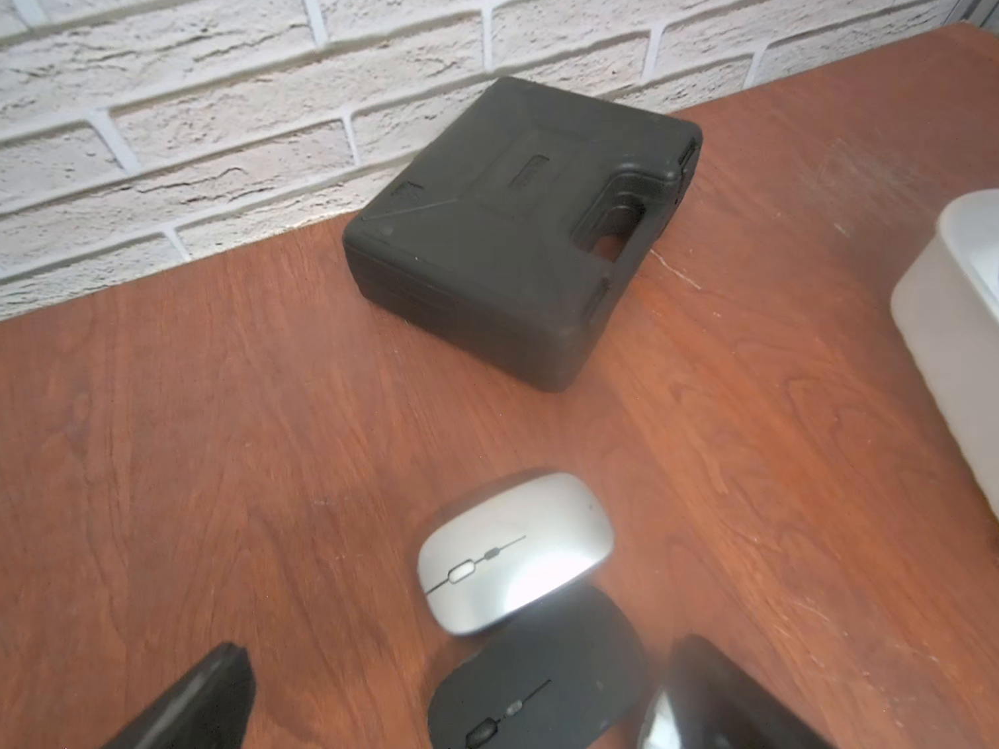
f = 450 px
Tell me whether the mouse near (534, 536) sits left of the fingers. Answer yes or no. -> No
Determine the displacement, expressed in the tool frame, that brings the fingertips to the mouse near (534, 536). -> 3.7 cm right; 8.3 cm down; 12.2 cm forward
